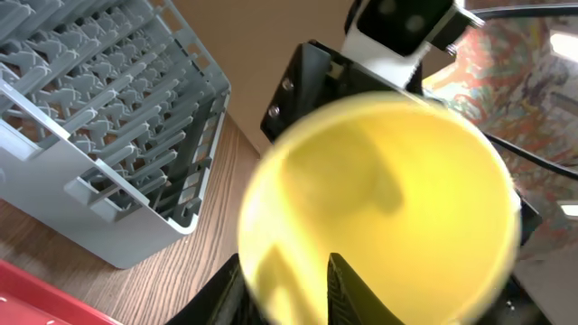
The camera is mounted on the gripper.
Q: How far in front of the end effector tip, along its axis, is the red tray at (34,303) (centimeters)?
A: roughly 10.5 centimetres
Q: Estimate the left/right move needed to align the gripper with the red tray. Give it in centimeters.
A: left 22.5 centimetres
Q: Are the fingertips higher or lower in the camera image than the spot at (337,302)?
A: higher
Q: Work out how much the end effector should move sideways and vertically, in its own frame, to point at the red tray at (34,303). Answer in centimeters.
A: left 22.5 centimetres and down 15.2 centimetres
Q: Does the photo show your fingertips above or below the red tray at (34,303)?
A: above
